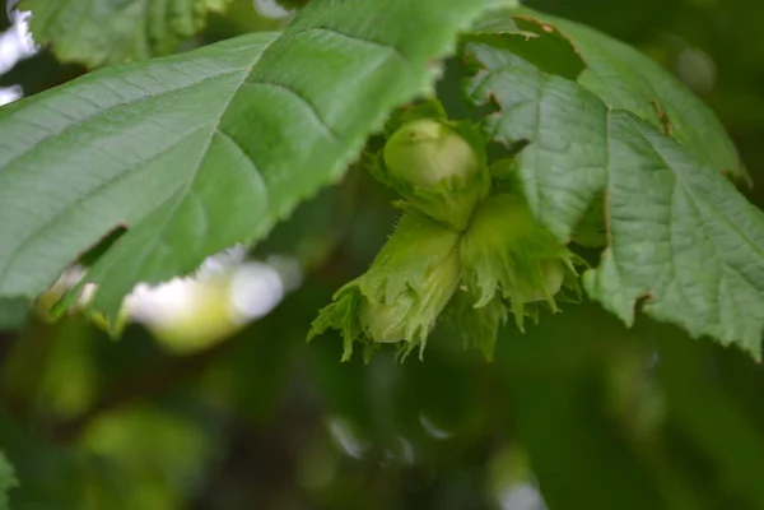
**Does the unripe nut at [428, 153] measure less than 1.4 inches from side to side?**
yes

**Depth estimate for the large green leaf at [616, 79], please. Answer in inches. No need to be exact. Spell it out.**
ten inches

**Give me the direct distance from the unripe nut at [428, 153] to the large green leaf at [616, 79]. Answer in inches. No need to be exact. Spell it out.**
two inches

